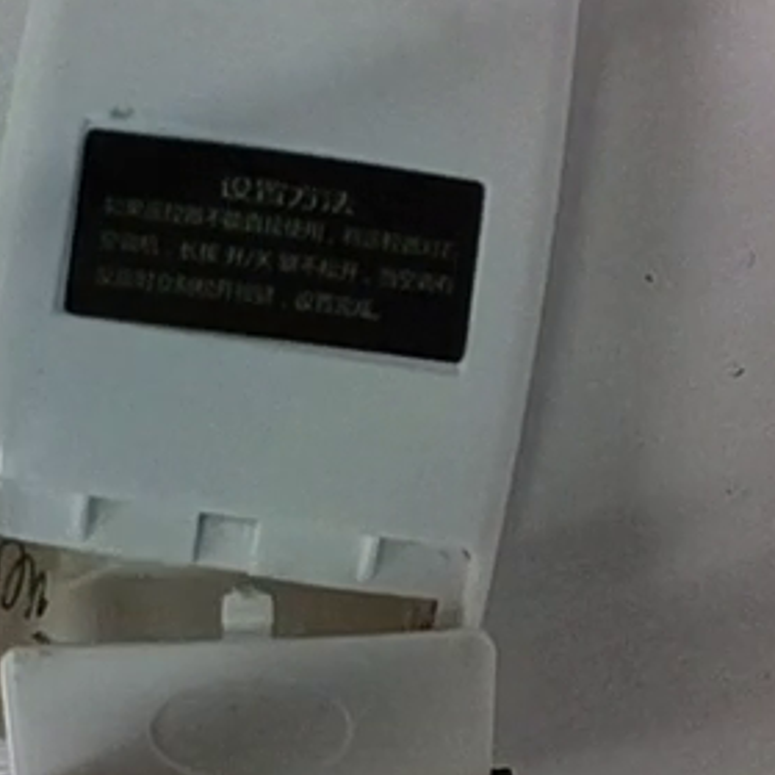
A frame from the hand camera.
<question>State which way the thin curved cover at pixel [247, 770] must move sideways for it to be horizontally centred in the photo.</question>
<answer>Right.</answer>
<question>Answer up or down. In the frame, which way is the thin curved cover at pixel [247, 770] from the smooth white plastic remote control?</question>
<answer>Down.</answer>
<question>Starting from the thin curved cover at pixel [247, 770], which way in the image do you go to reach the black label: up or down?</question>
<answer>Up.</answer>
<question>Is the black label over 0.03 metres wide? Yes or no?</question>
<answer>No.</answer>
